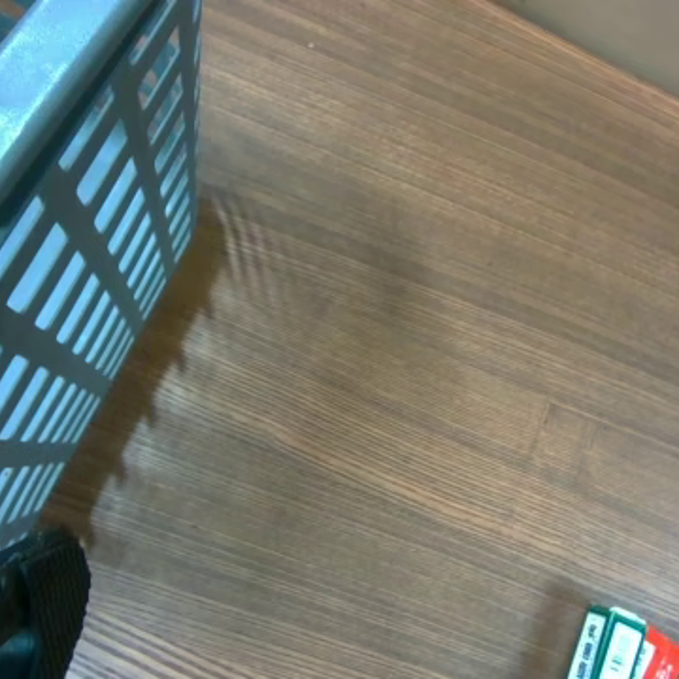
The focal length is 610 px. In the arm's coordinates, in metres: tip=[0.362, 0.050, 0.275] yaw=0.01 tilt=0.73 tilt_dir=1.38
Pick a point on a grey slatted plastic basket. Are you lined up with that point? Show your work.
Grey slatted plastic basket: at (21, 295)
Where the gripper would land if lowered straight down: (301, 513)
Offset right in the picture ≈ -0.089 m
Offset up in the picture ≈ 0.062 m
Picture right, in the arm's axes = (cos(yaw), sin(yaw)) = (cos(0.01), sin(0.01)) = (1.000, 0.010)
Picture up, in the arm's axes = (-sin(yaw), cos(yaw)) = (-0.010, 1.000)
Move = offset right × picture right + offset up × picture up = -0.089 × (1.000, 0.010) + 0.062 × (-0.010, 1.000) = (-0.090, 0.061) m
New position = tip + move = (0.362, 0.050) + (-0.090, 0.061) = (0.272, 0.111) m
Distance to move = √((-0.090)² + 0.061²) = 0.109 m
Lined up (within 0.02 m)? 0.109 ≥ 0.02, so no
